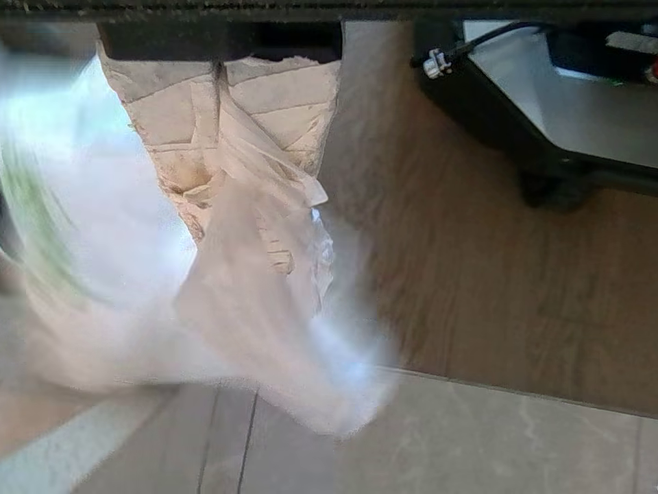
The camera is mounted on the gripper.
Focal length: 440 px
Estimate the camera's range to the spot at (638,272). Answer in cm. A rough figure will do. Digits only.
79

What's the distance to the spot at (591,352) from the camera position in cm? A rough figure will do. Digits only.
77

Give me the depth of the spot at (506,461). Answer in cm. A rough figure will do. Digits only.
73

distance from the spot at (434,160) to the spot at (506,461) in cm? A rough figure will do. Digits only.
51

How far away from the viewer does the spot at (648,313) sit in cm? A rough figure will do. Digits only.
79

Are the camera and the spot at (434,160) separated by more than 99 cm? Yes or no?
No

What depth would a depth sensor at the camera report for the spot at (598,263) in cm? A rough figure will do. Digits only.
79

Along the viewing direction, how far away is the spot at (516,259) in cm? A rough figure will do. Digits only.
77

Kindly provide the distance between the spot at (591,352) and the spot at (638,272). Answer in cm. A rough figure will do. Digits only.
16

